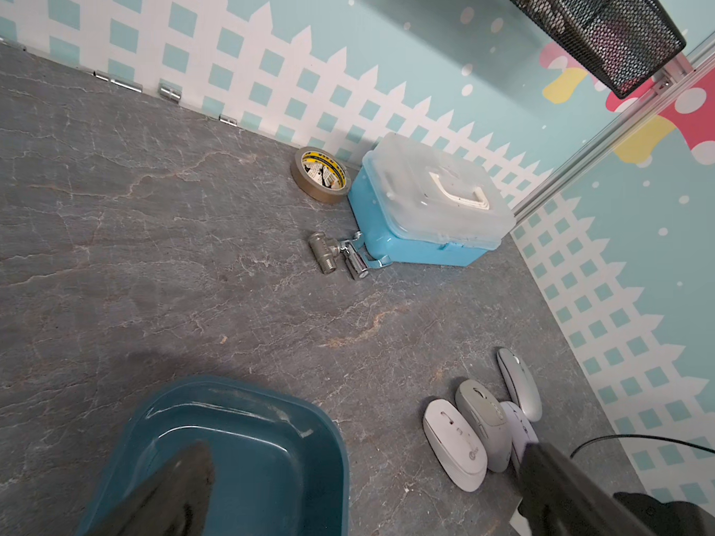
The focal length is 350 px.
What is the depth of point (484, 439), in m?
0.43
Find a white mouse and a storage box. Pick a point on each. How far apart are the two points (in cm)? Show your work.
White mouse: pixel (524, 394), depth ≈ 53.7 cm
Storage box: pixel (434, 216), depth ≈ 49.8 cm
Difference across the image ≈ 28.9 cm
Depth difference = 53.7 − 49.8 = 3.9 cm
Distance = √(difference across the image² + depth difference²) = √(28.9² + 3.9²) = 29.2 cm
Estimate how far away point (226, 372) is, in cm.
33.9
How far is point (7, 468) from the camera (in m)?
0.23
